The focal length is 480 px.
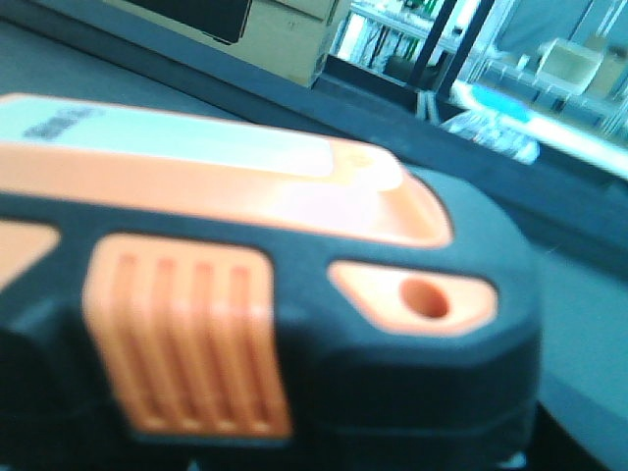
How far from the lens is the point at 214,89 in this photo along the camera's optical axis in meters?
0.723

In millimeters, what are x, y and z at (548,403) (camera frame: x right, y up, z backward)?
(36, -28, -75)

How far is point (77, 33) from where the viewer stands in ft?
2.375

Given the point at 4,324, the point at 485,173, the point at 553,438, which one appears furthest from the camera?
the point at 485,173

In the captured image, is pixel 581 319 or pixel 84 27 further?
pixel 84 27

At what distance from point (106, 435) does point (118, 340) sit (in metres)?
0.016

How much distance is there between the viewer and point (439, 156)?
0.692m

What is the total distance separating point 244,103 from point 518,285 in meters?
0.697

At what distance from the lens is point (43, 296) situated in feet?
0.172

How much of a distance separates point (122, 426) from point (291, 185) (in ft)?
0.129

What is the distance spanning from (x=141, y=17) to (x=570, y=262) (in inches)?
28.48

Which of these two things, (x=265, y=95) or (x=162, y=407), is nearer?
(x=162, y=407)

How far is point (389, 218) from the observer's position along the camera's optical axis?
0.069 metres

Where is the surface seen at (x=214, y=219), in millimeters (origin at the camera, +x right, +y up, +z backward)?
(-13, 0, -63)

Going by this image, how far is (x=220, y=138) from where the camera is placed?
0.087 metres

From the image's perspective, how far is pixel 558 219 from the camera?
0.700m

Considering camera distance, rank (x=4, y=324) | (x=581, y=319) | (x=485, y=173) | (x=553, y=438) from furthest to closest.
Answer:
(x=485, y=173) → (x=581, y=319) → (x=553, y=438) → (x=4, y=324)

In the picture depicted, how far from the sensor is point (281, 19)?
0.701m

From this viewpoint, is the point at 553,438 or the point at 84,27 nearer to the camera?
the point at 553,438

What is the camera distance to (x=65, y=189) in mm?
64

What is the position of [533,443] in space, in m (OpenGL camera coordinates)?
(0.034, -0.035, -0.077)

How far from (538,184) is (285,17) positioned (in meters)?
0.432

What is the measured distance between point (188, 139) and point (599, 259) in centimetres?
77.3
